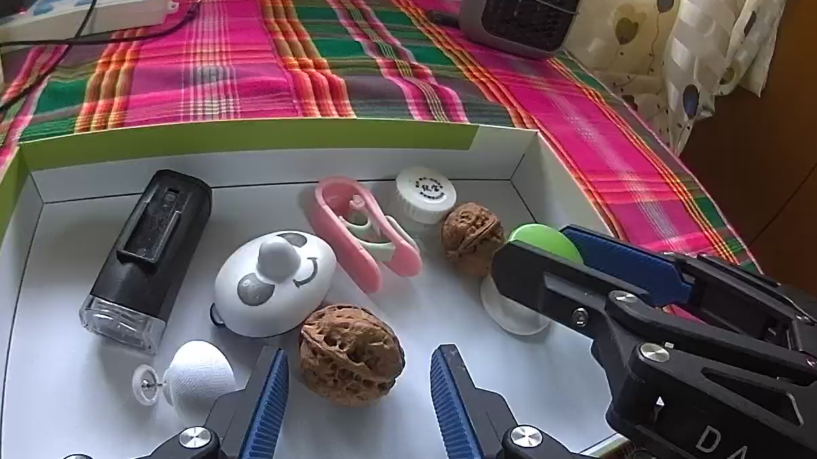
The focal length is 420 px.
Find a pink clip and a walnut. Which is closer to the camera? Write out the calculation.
Pink clip: at (345, 213), depth ≈ 15.9 cm
Walnut: at (349, 353), depth ≈ 11.3 cm
Depths: 11.3 < 15.9
Closer: walnut
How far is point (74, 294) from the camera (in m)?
0.128
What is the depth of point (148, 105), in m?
0.202
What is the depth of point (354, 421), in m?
0.125
